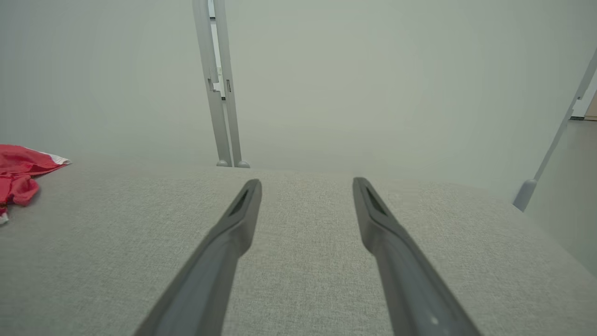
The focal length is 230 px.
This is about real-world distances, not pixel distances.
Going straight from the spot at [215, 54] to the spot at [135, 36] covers 9.3 inches.
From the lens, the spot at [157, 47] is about 25.6 inches away.
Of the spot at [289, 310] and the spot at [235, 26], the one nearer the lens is the spot at [289, 310].
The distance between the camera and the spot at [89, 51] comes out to 26.4 inches.
